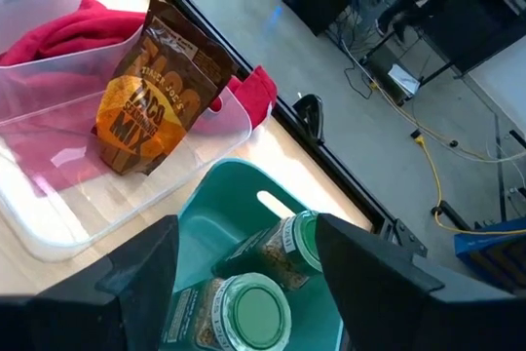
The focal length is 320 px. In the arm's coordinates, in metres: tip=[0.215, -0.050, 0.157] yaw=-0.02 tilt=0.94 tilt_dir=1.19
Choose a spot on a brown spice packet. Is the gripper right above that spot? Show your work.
Brown spice packet: at (148, 93)
Spot straight below the gripper: (134, 295)
Gap right in the picture ≈ -0.026 m, ignoring height (the point only appears right of the landing spot because of the viewpoint)
Gap up in the picture ≈ 0.132 m
Picture right, in the arm's axes = (cos(yaw), sin(yaw)) = (cos(-0.02), sin(-0.02)) = (1.000, -0.020)
Picture up, in the arm's axes = (-sin(yaw), cos(yaw)) = (0.020, 1.000)
Move = gap right × picture right + gap up × picture up = -0.026 × (1.000, -0.020) + 0.132 × (0.020, 1.000) = (-0.023, 0.133) m
Target = tip + move = (0.215, -0.050) + (-0.023, 0.133) = (0.192, 0.083) m
Distance to move = √((-0.023)² + 0.133²) = 0.135 m
Lined up (within 0.02 m)? 0.135 ≥ 0.02, so no
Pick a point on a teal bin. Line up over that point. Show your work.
Teal bin: at (221, 219)
Spot straight below the gripper: (134, 295)
Gap right in the picture ≈ 0.075 m
Gap up in the picture ≈ 0.075 m
Picture right, in the arm's axes = (cos(yaw), sin(yaw)) = (cos(-0.02), sin(-0.02)) = (1.000, -0.020)
Picture up, in the arm's axes = (-sin(yaw), cos(yaw)) = (0.020, 1.000)
Move = gap right × picture right + gap up × picture up = 0.075 × (1.000, -0.020) + 0.075 × (0.020, 1.000) = (0.076, 0.073) m
Target = tip + move = (0.215, -0.050) + (0.076, 0.073) = (0.291, 0.023) m
Distance to move = √(0.076² + 0.073²) = 0.105 m
Lined up before moving (within 0.02 m)? 0.105 ≥ 0.02, so no
